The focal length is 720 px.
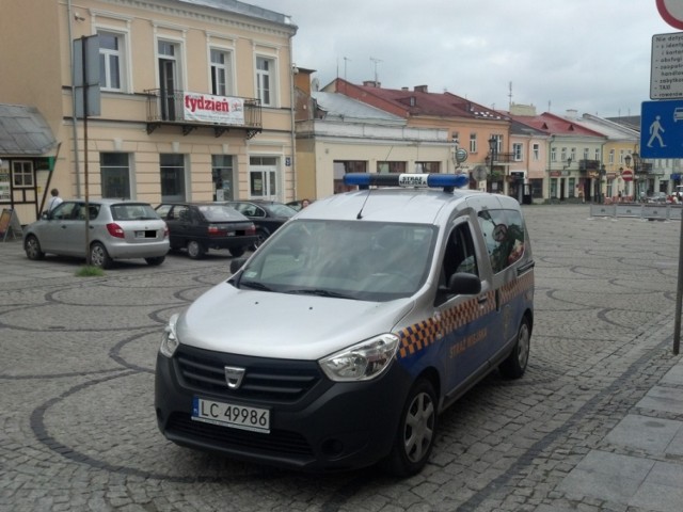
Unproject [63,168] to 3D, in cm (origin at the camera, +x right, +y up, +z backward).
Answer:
(-963, 305, -2505)

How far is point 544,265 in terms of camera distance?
17844 mm

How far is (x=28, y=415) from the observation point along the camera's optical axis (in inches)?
233

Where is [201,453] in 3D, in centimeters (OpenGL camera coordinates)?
(-98, -138, -505)

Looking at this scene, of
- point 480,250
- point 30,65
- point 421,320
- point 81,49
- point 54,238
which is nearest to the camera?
point 421,320

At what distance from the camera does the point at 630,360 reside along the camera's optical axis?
8055 millimetres

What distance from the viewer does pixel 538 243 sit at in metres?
24.6

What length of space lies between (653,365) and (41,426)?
19.9 feet

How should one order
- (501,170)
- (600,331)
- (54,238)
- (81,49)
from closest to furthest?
(600,331)
(81,49)
(54,238)
(501,170)

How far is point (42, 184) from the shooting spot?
973 inches

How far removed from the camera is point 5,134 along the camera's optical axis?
2384 centimetres

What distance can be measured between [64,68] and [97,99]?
11.6 m

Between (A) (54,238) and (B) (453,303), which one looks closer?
(B) (453,303)

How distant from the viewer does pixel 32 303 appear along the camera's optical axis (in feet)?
38.3

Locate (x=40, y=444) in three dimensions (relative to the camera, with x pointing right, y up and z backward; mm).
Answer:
(-2202, -1376, -5281)

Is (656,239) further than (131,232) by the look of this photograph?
Yes

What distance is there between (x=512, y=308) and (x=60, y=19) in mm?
22493

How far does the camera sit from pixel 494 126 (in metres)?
60.4

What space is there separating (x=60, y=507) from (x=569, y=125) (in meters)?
80.6

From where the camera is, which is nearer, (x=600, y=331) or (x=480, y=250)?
(x=480, y=250)

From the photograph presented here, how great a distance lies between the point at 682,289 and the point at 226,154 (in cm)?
2455

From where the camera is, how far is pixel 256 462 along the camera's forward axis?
4316mm

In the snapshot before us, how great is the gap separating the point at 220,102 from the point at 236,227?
443 inches
